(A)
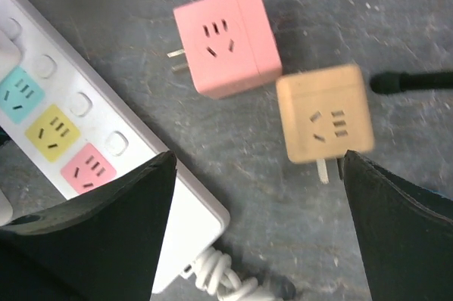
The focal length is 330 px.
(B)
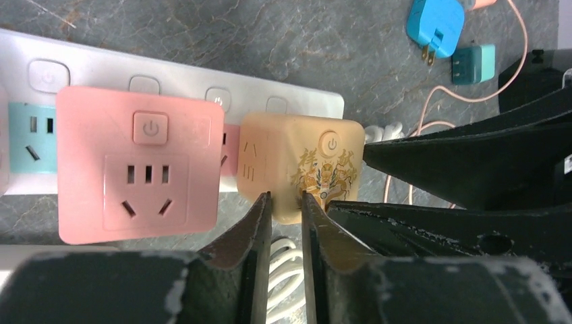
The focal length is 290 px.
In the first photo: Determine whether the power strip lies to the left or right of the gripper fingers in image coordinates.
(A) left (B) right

(A)

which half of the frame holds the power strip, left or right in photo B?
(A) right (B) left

(B)

